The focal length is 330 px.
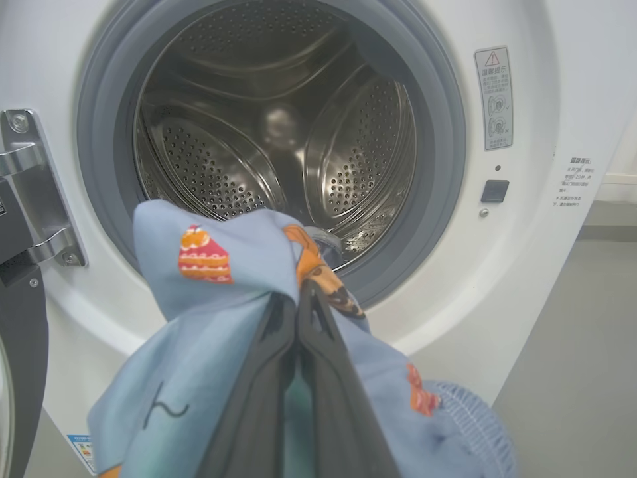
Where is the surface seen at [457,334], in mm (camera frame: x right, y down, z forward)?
(155, 108, 374)

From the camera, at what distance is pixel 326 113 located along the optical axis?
0.573 metres

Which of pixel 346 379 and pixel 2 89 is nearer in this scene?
pixel 346 379

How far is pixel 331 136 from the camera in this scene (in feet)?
1.959

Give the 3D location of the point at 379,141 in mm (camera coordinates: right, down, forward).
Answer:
(113, -183, 615)

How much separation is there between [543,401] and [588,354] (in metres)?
0.216

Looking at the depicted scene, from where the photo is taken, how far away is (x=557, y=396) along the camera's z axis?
2.104 feet

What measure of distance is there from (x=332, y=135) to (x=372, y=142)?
3.07 inches

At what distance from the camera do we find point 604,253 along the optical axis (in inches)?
44.61

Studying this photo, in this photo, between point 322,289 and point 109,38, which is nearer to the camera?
point 322,289

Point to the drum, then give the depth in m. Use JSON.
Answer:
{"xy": [280, 133], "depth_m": 0.580}

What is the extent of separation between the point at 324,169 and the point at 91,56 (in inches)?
17.47

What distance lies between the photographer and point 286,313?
8.1 centimetres

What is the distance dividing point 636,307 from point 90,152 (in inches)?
49.34

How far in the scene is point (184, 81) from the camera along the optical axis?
52.0 centimetres

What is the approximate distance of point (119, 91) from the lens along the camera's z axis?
228 mm

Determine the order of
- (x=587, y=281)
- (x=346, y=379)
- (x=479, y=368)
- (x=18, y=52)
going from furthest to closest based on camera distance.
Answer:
(x=587, y=281)
(x=479, y=368)
(x=18, y=52)
(x=346, y=379)

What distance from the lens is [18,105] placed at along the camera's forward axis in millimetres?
225
